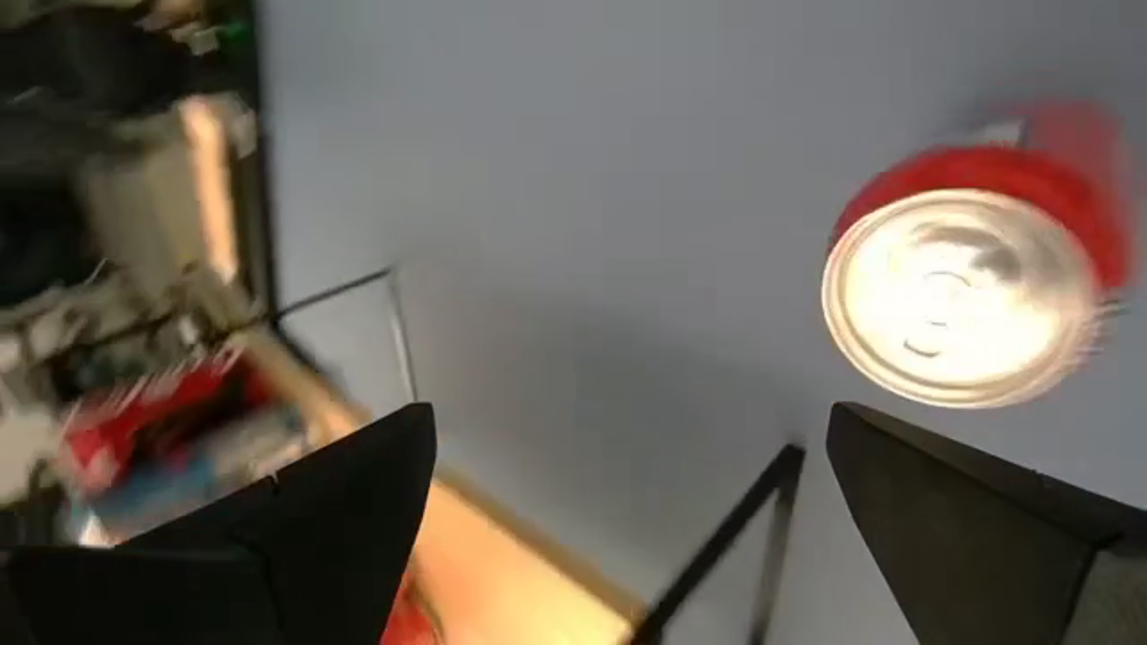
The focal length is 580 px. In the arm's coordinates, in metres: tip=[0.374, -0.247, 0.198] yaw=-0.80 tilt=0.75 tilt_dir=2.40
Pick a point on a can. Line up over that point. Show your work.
Can: pixel (977, 269)
Spot straight below the gripper: (840, 298)
Error right in the image ≈ 0.033 m
Error up in the image ≈ 0.015 m
Image right, in the arm's axes = (cos(yaw), sin(yaw)) = (cos(-0.80), sin(-0.80)) = (0.697, -0.717)
Image up, in the arm's axes = (-sin(yaw), cos(yaw)) = (0.717, 0.697)
Move = error right · image right + error up · image up = 0.033 · (0.697, -0.717) + 0.015 · (0.717, 0.697) = (0.034, -0.013) m
Target = tip + move = (0.374, -0.247) + (0.034, -0.013) = (0.408, -0.260) m
Length of the move = √(0.034² + (-0.013)²) = 0.036 m
Lined up already (within 0.02 m)? 0.036 ≥ 0.02, so no
